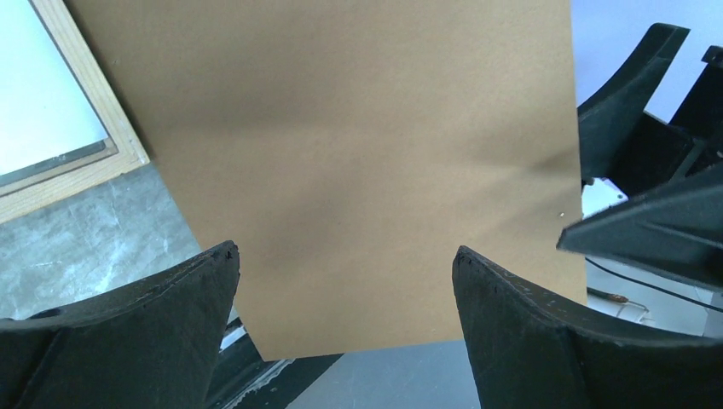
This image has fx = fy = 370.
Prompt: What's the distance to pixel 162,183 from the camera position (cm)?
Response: approx. 29.5 cm

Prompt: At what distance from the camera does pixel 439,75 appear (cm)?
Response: approx. 22.1 cm

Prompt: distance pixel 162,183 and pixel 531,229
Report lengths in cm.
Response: approx. 28.5 cm

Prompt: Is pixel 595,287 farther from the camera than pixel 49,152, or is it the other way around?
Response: pixel 595,287

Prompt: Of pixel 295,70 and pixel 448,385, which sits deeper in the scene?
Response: pixel 448,385

